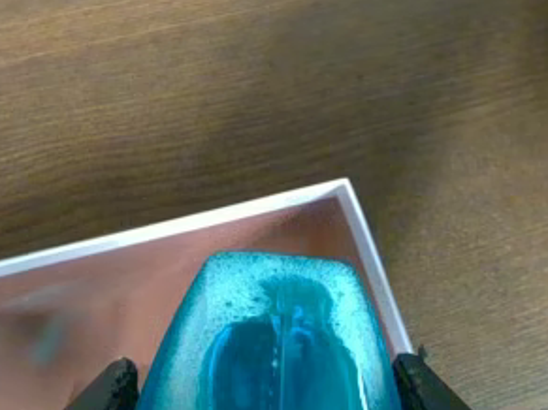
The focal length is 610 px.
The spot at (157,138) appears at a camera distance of 31.6 centimetres.
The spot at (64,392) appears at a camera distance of 27.0 centimetres.
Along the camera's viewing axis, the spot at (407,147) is 33.4 centimetres out.
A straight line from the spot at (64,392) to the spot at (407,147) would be 20.9 centimetres long.
